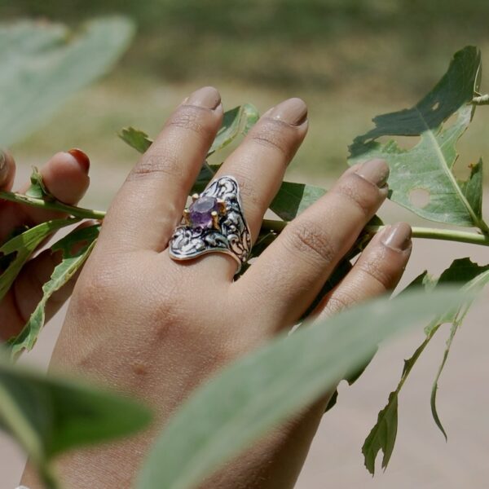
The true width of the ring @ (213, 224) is 0.026 m.
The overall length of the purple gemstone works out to 0.012 m.
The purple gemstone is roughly 0.008 m across.
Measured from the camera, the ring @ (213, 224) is 0.433 m away.
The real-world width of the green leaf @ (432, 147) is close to 0.048 m.
